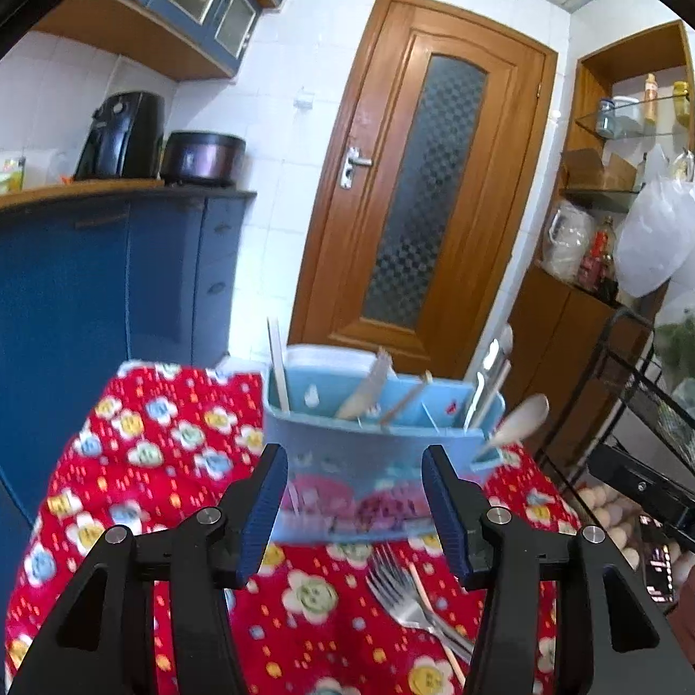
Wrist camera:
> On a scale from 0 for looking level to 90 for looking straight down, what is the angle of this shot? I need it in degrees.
About 24 degrees
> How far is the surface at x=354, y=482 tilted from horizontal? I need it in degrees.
About 88 degrees
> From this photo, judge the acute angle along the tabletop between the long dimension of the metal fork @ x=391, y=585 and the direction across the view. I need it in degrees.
About 50 degrees
